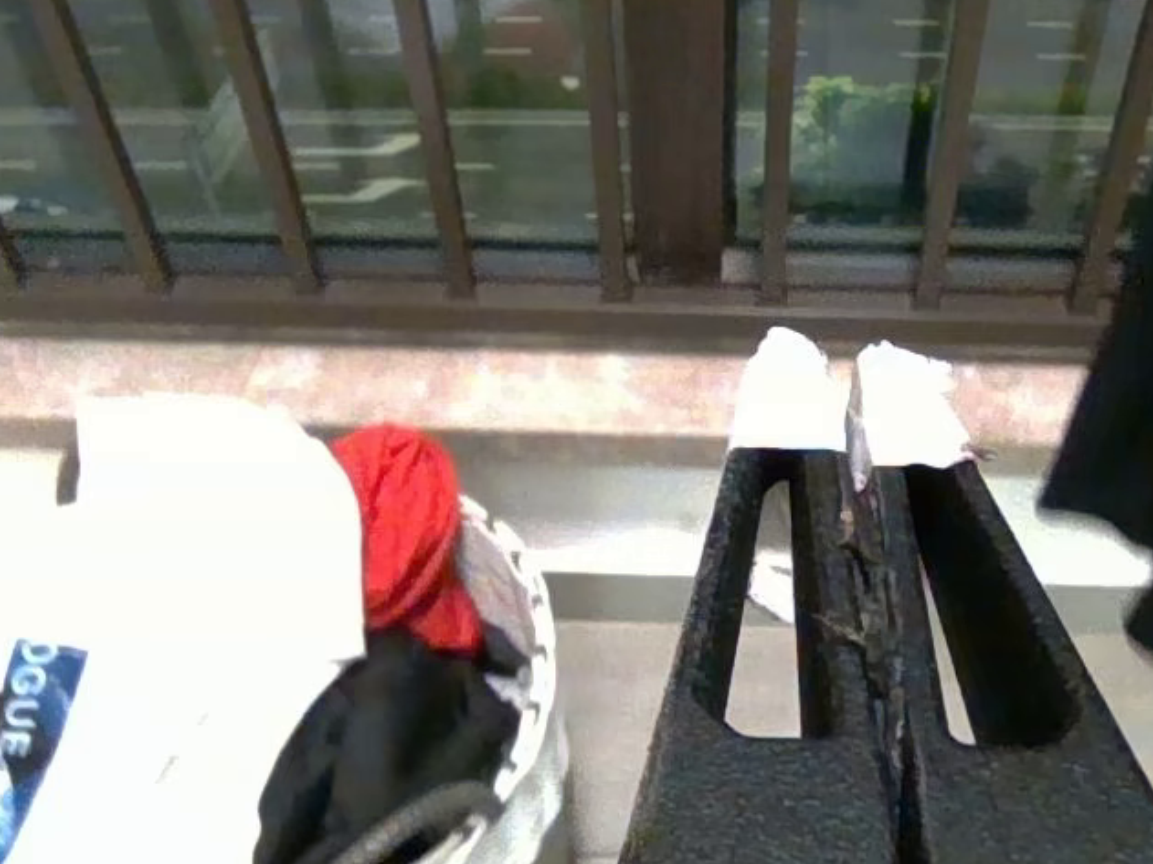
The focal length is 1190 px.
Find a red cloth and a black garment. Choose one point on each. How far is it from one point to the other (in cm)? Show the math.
Red cloth: at (397, 461), depth ≈ 79.2 cm
Black garment: at (406, 731), depth ≈ 68.8 cm
Difference across the image ≈ 15.7 cm
Depth difference = 79.2 − 68.8 = 10.4 cm
Distance = √(difference across the image² + depth difference²) = √(15.7² + 10.4²) = 18.8 cm
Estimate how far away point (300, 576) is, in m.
0.727
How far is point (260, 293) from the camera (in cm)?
98.9
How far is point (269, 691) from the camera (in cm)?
70.5
